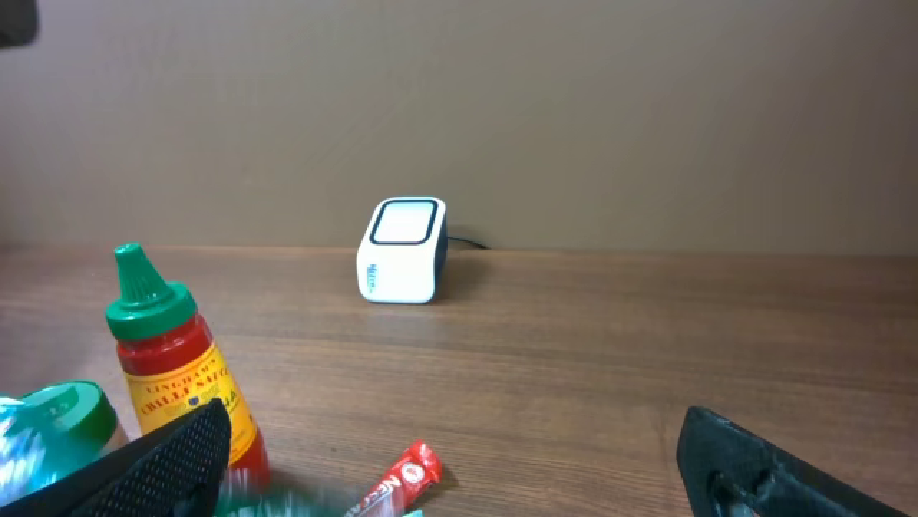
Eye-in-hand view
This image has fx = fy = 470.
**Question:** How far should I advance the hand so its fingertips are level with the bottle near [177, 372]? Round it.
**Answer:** 12 cm

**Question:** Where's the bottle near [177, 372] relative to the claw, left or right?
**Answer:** Left

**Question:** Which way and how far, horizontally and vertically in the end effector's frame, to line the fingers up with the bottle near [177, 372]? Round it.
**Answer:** Left: 15 cm, down: 8 cm

